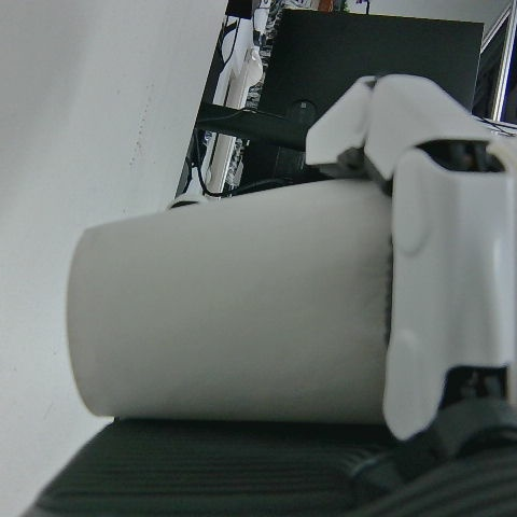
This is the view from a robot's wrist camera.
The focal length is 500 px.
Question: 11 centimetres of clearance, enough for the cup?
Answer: Yes.

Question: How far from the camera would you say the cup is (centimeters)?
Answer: That's 10.8 centimetres.

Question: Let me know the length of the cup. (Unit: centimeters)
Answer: 7.5 centimetres or so.

